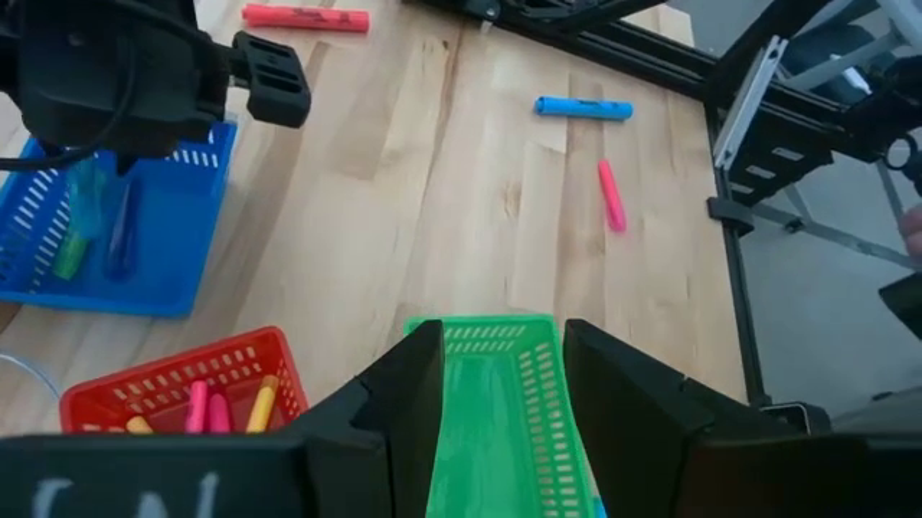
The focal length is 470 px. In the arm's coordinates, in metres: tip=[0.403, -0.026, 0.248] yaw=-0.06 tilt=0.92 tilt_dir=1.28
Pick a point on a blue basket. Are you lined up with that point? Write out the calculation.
Blue basket: at (87, 216)
Going straight down, the gripper lands at: (378, 472)
Error right in the image ≈ -0.219 m
Error up in the image ≈ 0.152 m
Image right, in the arm's axes = (cos(yaw), sin(yaw)) = (cos(-0.06), sin(-0.06)) = (0.998, -0.060)
Image up, in the arm's axes = (-sin(yaw), cos(yaw)) = (0.060, 0.998)
Move = error right · image right + error up · image up = -0.219 · (0.998, -0.060) + 0.152 · (0.060, 0.998) = (-0.209, 0.165) m
Target = tip + move = (0.403, -0.026) + (-0.209, 0.165) = (0.194, 0.139) m
Distance to move = √((-0.209)² + 0.165²) = 0.266 m
Lined up (within 0.02 m)? 0.266 ≥ 0.02, so no
